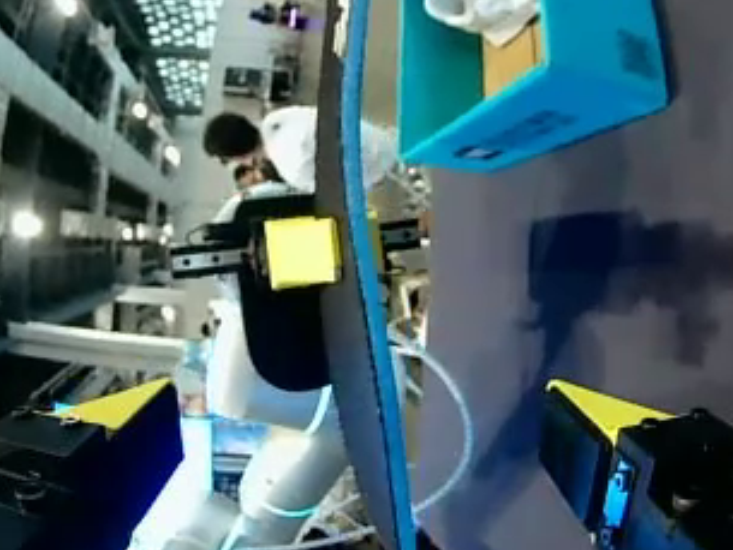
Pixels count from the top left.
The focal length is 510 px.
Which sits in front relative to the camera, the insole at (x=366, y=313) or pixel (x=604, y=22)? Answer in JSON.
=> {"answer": "insole at (x=366, y=313)"}
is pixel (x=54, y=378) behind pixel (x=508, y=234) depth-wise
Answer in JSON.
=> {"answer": true}
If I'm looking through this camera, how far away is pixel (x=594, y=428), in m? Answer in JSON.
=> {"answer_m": 0.088}
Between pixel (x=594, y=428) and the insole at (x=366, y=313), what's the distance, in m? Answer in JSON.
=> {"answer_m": 0.071}
